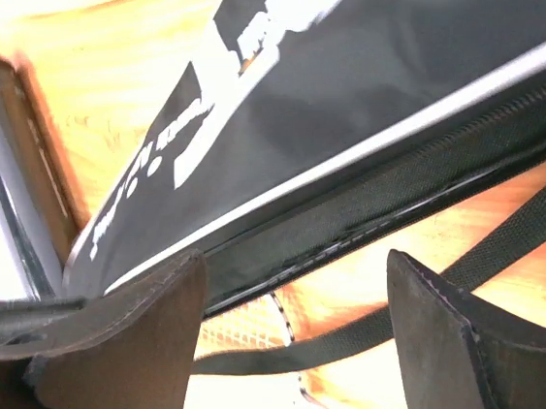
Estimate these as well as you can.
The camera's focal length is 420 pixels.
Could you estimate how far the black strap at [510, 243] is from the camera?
About 192 millimeters
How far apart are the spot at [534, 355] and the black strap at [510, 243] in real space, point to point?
About 160 millimeters
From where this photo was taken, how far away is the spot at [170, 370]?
About 112 millimeters
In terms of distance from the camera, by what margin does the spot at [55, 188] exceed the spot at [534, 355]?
About 404 millimeters
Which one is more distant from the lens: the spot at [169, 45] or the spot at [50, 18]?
The spot at [50, 18]
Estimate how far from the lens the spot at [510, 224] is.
About 192 millimeters
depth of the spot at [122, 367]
About 83 millimeters
